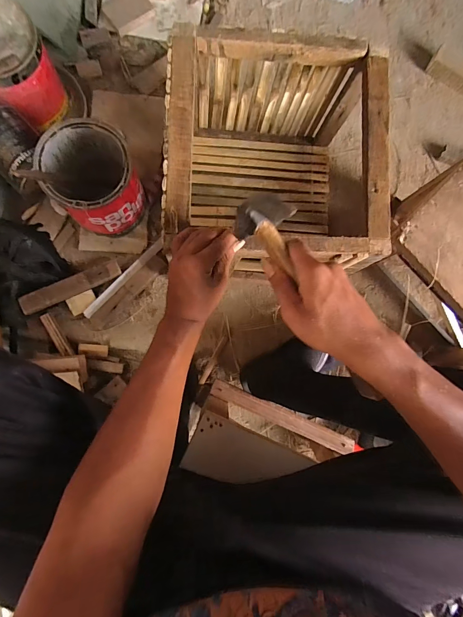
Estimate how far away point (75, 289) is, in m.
0.635
